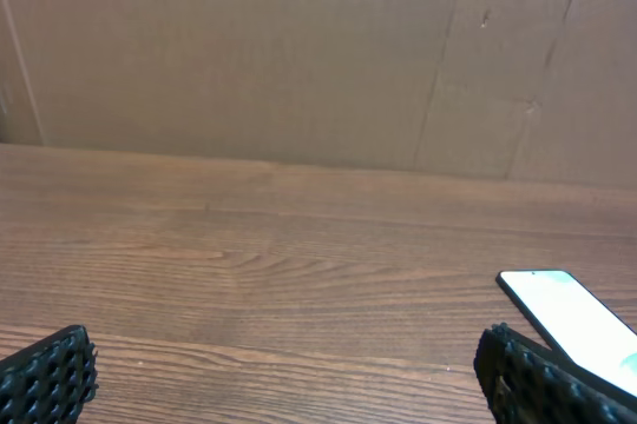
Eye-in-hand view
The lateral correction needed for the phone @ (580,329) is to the right.
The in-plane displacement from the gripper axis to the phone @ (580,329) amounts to 253mm right and 155mm down.
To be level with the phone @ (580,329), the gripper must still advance 172mm.
